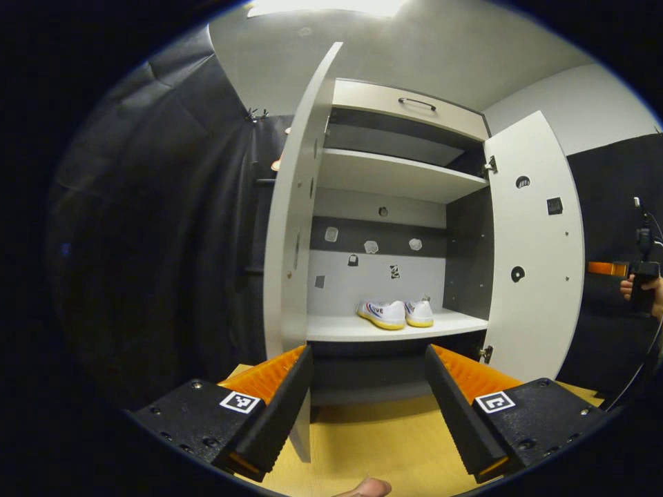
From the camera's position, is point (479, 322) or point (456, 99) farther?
point (456, 99)

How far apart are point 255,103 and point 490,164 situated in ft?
4.410

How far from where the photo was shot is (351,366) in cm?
56.6

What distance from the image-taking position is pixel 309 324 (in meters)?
0.485

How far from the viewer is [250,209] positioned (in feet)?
2.948

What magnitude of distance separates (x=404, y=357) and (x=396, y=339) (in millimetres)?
295

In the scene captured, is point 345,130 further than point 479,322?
Yes

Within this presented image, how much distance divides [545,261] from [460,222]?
0.367m

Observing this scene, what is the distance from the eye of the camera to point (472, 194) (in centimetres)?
55.7

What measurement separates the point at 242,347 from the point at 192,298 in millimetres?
356

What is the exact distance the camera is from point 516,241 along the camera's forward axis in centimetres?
36.8

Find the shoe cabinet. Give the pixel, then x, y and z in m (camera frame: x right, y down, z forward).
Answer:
(397,228), at (0.215, -0.077, 0.698)

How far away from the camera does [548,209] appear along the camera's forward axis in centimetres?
27.0

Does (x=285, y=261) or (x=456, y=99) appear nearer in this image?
(x=285, y=261)

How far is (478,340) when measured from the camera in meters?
0.444

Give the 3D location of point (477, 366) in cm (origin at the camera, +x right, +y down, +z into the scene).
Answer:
(8.0, 7.9, 8.8)

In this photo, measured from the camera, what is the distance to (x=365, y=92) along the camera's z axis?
47.6cm

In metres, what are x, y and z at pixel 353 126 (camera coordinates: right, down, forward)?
(0.051, -0.411, 0.562)
